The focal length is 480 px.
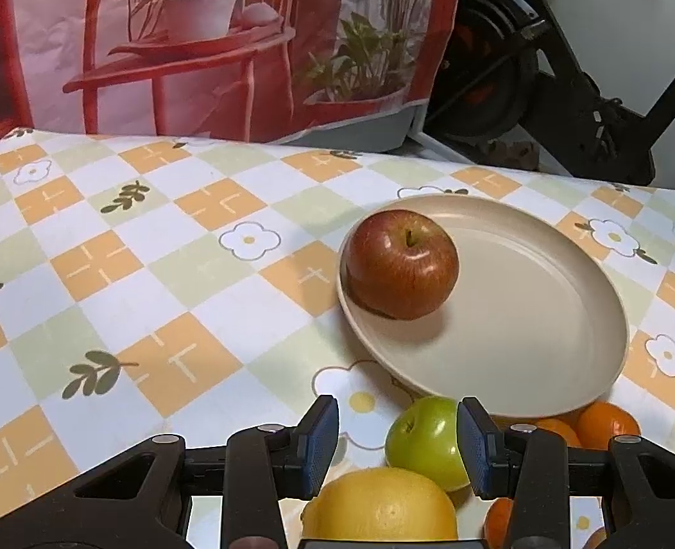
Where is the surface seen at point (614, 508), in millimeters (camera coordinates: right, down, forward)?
(50, 43, 70)

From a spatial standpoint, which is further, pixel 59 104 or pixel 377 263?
pixel 59 104

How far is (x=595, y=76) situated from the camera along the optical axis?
48.17 inches

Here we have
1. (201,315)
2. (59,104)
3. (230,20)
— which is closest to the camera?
(201,315)

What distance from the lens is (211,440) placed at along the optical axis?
22.9cm

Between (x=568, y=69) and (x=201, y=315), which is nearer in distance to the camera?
(x=201, y=315)

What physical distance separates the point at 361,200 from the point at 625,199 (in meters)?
0.307

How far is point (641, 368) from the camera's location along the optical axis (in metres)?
0.283

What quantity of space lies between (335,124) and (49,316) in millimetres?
952

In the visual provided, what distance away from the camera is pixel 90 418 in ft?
0.746

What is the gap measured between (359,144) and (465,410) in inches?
46.81

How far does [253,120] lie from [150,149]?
1.818 feet

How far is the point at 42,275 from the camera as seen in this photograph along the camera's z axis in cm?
29.6

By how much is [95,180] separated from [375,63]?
0.862 metres

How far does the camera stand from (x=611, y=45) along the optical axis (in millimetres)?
1142

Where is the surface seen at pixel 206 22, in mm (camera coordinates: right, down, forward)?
(-237, -435, 733)

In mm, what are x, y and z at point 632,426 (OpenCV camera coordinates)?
(157, 81, 213)

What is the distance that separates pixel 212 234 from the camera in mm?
345

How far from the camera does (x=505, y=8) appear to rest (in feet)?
3.538

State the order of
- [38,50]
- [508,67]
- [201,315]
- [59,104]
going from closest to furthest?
[201,315]
[38,50]
[59,104]
[508,67]

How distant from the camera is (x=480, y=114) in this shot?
4.272 feet

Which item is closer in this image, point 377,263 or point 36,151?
point 377,263

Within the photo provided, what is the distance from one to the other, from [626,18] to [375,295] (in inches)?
53.95
